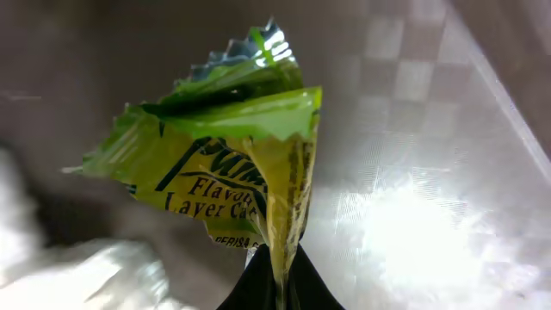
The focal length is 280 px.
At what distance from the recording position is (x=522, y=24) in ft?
0.30

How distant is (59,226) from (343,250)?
4.95 inches

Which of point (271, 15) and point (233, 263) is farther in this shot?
point (233, 263)

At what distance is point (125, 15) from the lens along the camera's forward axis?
0.10 meters

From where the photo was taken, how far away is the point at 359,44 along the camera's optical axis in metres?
0.10

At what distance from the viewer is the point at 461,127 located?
102 millimetres

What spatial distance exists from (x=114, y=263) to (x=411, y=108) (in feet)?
0.43

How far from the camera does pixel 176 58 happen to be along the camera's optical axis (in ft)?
0.33

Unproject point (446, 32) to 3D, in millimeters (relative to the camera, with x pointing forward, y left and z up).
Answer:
(94, -57, 42)

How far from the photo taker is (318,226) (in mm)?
117

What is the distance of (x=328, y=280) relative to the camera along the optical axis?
0.12 meters

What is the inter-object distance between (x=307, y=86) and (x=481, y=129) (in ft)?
0.22

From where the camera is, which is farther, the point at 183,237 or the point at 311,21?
the point at 183,237

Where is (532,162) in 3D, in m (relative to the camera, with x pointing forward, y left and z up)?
(0.105, -0.096, -0.003)

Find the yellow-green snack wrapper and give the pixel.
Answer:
(225, 164)

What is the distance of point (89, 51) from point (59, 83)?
1.8 cm

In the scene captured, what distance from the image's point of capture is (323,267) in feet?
0.40
